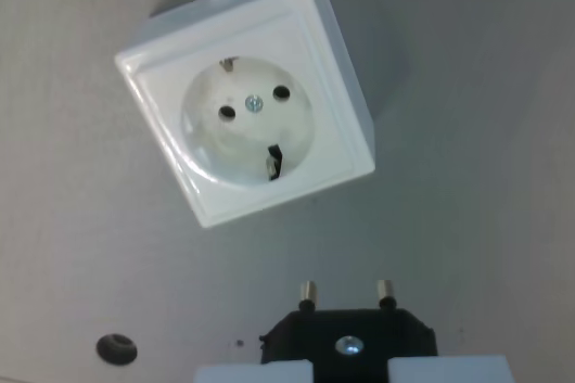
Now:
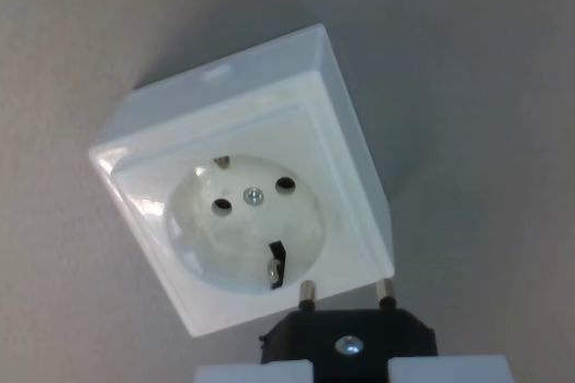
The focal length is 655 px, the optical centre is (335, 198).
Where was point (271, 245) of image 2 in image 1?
[269, 148]
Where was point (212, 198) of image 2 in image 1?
[218, 105]
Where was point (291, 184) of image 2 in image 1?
[286, 93]
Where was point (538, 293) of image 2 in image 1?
[507, 208]
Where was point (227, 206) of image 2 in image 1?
[231, 114]
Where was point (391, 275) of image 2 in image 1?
[372, 169]
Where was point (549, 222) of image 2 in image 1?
[515, 142]
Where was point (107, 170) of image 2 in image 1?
[131, 72]
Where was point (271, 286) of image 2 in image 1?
[270, 178]
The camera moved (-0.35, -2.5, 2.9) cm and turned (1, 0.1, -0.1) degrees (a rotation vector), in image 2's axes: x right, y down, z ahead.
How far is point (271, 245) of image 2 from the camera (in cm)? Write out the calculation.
In image 1: (269, 148)
Lens distortion: small
Corrected for the turn = (269, 148) rotated by (-1, -0.1, 0.1) degrees = (268, 159)
Disparity in y = 159 − 245 = -86 px
Pixels from centre = 159 − 198 = -39 px
Depth = (focal length × move down − pixels from centre × move ahead) ÷ disparity = (655 × (-2.5) − (-39) × 2.9) ÷ (-86) = (-1637.5 − (-113.1)) ÷ (-86) = -1524.4 ÷ (-86) = 17.7 cm
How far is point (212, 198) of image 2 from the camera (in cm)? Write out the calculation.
In image 1: (218, 105)
Lens distortion: small
Corrected for the turn = (218, 105) rotated by (-1, -0.1, 0.1) degrees = (217, 116)
Disparity in y = 116 − 198 = -82 px
Pixels from centre = 116 − 198 = -82 px
Depth = (focal length × move down − pixels from centre × move ahead) ÷ disparity = (655 × (-2.5) − (-82) × 2.9) ÷ (-82) = (-1637.5 − (-237.8)) ÷ (-82) = -1399.7 ÷ (-82) = 17.1 cm
